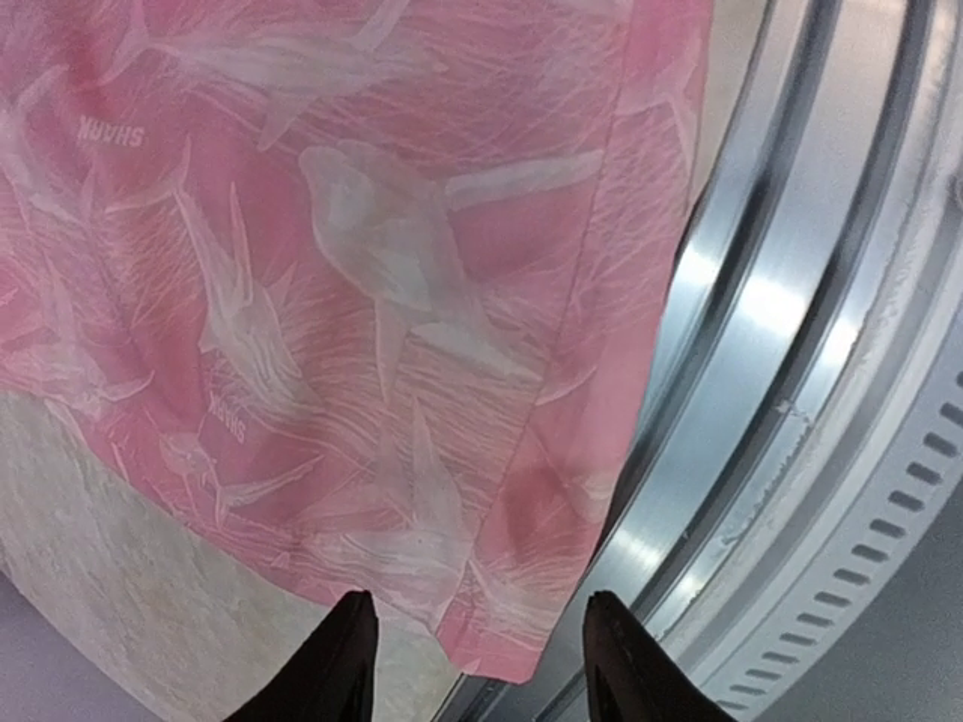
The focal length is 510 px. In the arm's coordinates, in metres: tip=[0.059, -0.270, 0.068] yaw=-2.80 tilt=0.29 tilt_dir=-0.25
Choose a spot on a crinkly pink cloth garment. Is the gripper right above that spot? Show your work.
Crinkly pink cloth garment: at (336, 262)
Spot straight below the gripper: (530, 468)
Error right in the picture: about -0.061 m
Error up in the picture: about 0.062 m
Picture right, in the arm's axes = (cos(yaw), sin(yaw)) = (cos(-2.80), sin(-2.80)) = (-0.942, -0.335)
Picture up, in the arm's axes = (-sin(yaw), cos(yaw)) = (0.335, -0.942)
Move = error right * picture right + error up * picture up = -0.061 * (-0.942, -0.335) + 0.062 * (0.335, -0.942) = (0.078, -0.038) m
New position = tip + move = (0.059, -0.270) + (0.078, -0.038) = (0.137, -0.308) m
Length of the move = sqrt(0.078^2 + (-0.038)^2) = 0.087 m
Lined up (within 0.02 m)? 0.087 >= 0.02, so no
